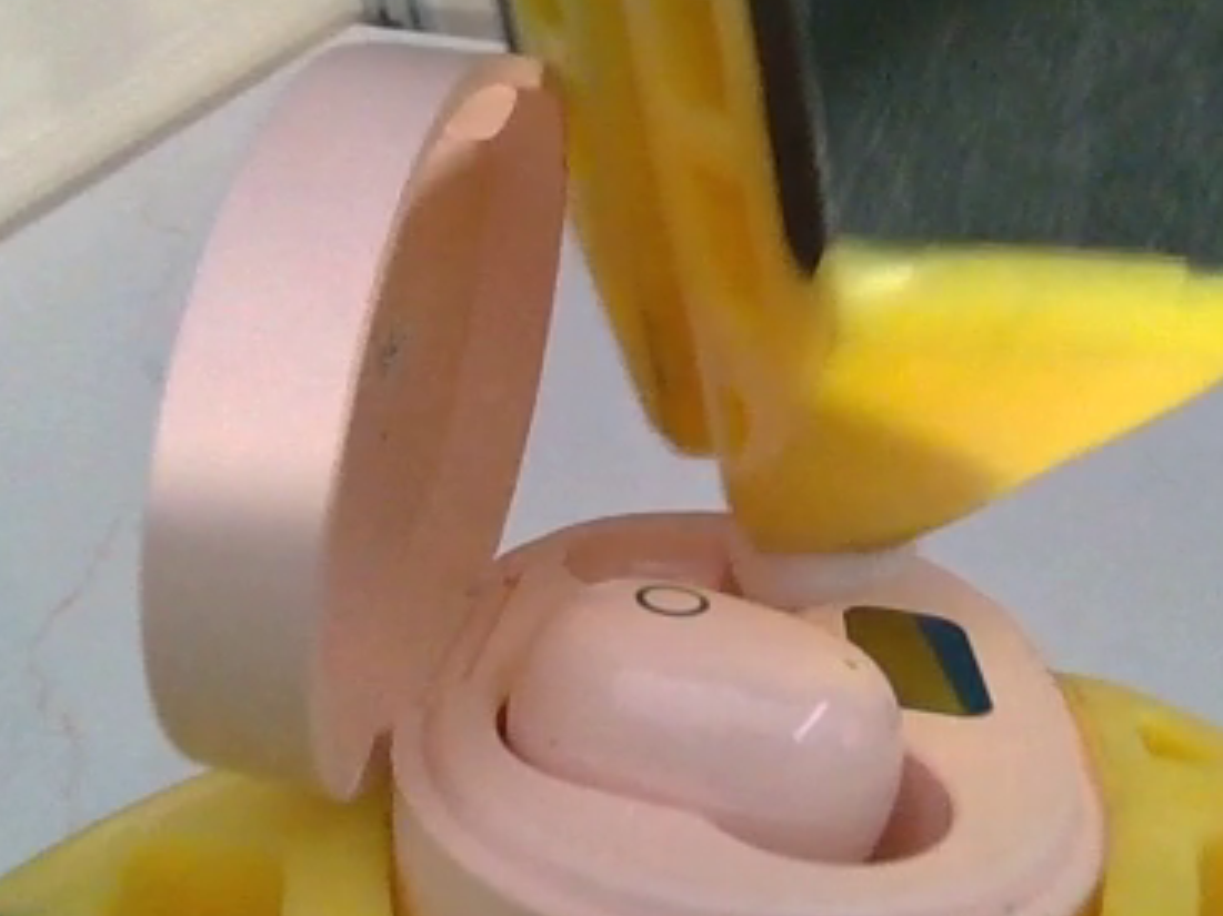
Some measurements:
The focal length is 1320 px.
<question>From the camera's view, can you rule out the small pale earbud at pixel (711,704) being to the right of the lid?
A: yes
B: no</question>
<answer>B</answer>
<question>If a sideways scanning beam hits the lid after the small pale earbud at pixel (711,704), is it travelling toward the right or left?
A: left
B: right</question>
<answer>A</answer>
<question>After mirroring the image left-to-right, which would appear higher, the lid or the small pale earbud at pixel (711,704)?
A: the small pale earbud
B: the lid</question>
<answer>B</answer>
